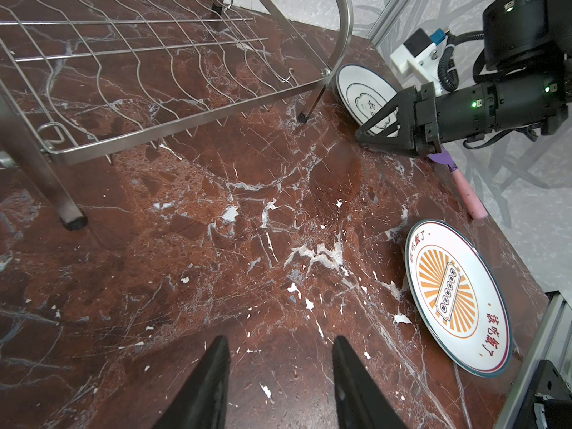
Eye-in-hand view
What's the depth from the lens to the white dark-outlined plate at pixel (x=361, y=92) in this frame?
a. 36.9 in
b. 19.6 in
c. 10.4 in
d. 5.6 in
b.
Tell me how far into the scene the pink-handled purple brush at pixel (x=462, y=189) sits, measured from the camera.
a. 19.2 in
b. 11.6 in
a.
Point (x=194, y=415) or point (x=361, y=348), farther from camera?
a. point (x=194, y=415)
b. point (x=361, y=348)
b.
